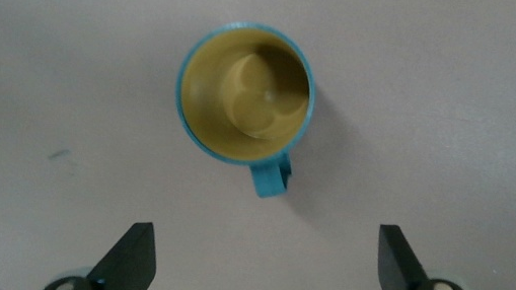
Question for the scene: gripper goes 2 in ahead in its facing direction — is the handle still beyond it? True or false?

true

Question for the scene: gripper goes 10 in ahead in its facing direction — is the cup still beyond it? True or false?

false

Does the cup lie left or right of the jaws?

left

